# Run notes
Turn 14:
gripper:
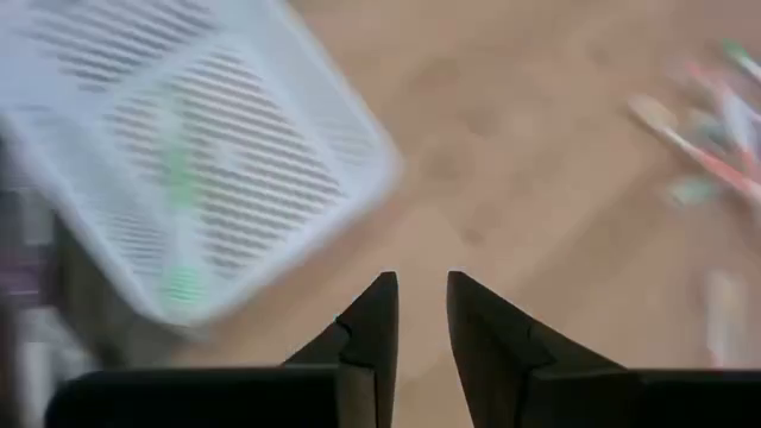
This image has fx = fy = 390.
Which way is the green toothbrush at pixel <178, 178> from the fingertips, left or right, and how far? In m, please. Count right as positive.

-0.155

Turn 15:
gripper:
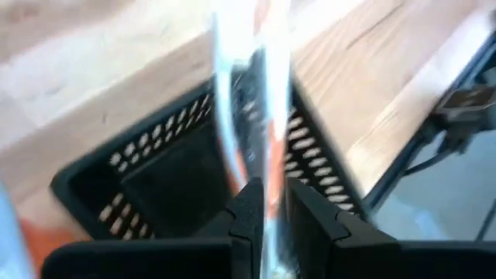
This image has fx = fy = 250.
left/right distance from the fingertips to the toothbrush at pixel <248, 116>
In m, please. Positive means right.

-0.011

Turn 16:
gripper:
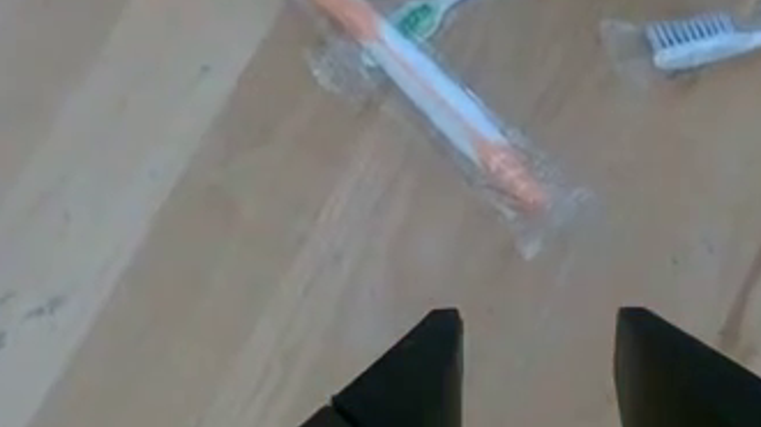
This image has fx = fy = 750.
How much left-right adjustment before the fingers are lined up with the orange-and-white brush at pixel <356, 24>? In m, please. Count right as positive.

-0.049

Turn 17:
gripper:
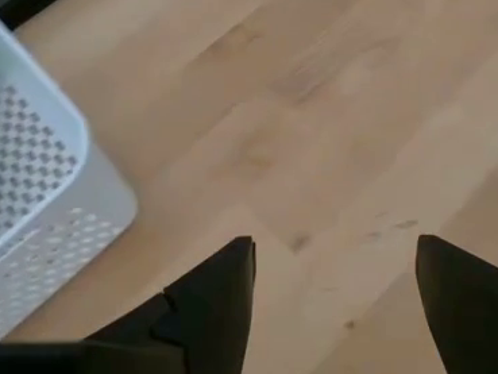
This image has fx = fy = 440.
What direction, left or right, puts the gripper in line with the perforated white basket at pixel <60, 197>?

left

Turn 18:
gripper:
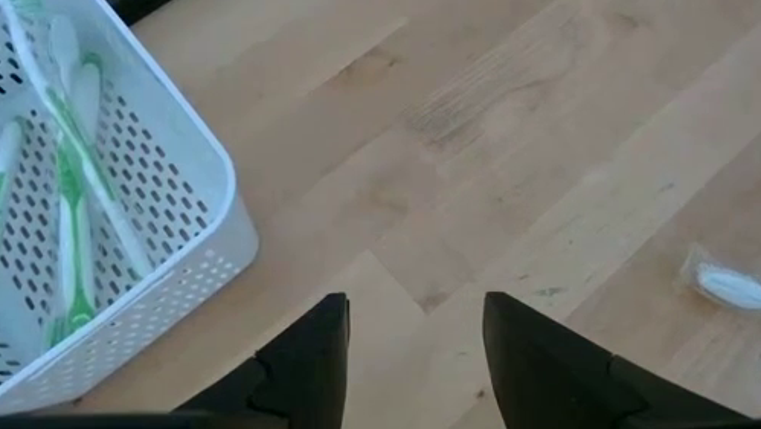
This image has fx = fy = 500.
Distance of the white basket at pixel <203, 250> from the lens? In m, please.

0.185

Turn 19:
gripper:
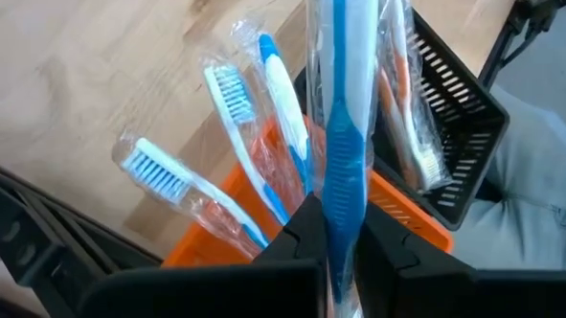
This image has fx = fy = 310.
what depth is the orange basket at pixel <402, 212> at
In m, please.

0.205

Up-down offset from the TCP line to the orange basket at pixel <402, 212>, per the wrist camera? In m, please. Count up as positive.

-0.054

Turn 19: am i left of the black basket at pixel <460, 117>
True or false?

True.

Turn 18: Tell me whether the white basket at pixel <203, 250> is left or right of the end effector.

left

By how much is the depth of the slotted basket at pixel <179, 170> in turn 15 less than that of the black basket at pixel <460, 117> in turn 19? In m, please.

0.114

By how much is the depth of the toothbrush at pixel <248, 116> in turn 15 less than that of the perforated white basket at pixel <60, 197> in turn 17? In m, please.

0.051

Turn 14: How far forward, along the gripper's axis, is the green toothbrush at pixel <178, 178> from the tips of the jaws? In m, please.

0.166

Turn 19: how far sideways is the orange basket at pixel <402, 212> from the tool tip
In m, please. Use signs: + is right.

0.052

